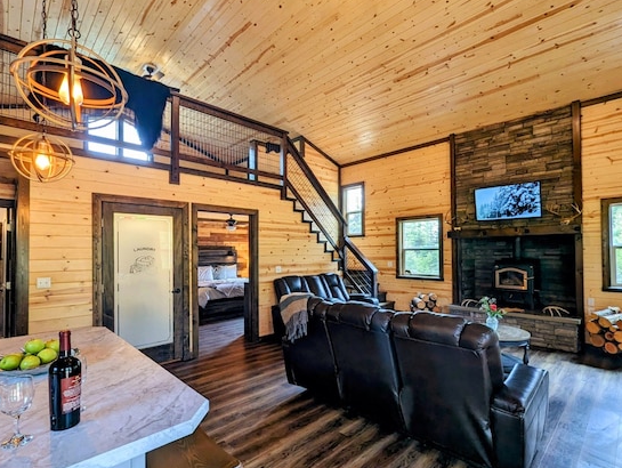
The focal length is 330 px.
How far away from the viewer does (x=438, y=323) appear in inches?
83.7

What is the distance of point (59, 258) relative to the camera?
146 inches

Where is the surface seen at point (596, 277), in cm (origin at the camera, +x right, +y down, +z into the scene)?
(407, 63, 460)

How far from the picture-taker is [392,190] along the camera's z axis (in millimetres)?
6971

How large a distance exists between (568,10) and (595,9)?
24cm

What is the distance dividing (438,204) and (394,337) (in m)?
4.51

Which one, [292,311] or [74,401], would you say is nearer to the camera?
[74,401]

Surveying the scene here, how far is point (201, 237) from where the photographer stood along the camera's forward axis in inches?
347

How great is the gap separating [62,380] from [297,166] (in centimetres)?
639

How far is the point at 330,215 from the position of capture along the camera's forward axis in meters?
7.65

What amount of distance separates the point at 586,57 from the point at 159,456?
5.76 meters

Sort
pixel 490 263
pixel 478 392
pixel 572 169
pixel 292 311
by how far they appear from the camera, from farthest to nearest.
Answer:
pixel 490 263 → pixel 572 169 → pixel 292 311 → pixel 478 392

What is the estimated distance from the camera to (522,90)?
15.6 ft

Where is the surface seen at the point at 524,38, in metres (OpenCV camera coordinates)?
(2.52, -2.31, 3.89)

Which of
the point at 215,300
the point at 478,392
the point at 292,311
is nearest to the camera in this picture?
the point at 478,392

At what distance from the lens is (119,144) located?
4210 mm

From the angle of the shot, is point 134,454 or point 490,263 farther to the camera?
point 490,263

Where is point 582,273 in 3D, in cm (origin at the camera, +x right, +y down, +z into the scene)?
(395, 58, 469)

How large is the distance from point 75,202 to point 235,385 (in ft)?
9.17

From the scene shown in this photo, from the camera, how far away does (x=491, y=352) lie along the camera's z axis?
2.01 m

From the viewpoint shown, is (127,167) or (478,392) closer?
(478,392)

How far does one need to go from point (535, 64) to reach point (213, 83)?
14.8 feet

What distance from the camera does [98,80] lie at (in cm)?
197
